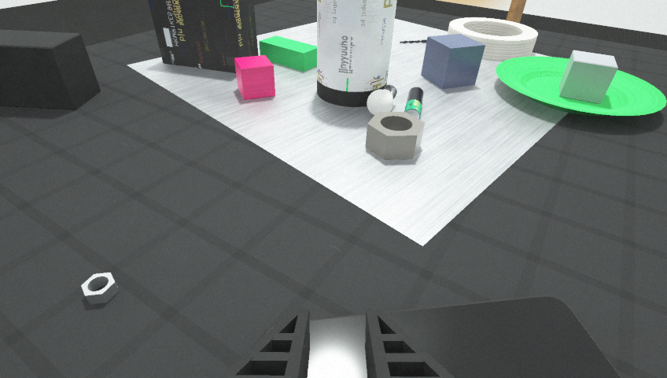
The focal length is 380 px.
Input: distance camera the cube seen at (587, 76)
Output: The depth is 36.0 centimetres.
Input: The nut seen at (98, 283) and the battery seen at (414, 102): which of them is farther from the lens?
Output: Probably the battery.
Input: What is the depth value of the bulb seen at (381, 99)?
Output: Estimated at 32.6 centimetres.
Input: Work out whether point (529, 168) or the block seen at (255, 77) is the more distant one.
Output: The more distant is the block seen at (255, 77).
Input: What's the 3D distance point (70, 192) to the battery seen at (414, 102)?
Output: The distance is about 26.8 centimetres.
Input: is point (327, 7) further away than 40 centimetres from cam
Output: No
